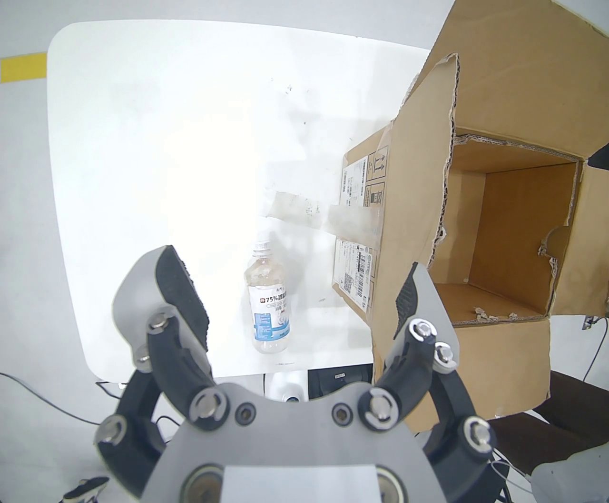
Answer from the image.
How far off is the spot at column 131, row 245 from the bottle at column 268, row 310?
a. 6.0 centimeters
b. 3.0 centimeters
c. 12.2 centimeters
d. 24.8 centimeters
d
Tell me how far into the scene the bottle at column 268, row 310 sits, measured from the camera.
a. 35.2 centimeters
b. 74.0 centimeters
a
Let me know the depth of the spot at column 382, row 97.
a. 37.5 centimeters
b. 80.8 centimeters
a
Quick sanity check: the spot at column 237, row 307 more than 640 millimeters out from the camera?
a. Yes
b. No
b
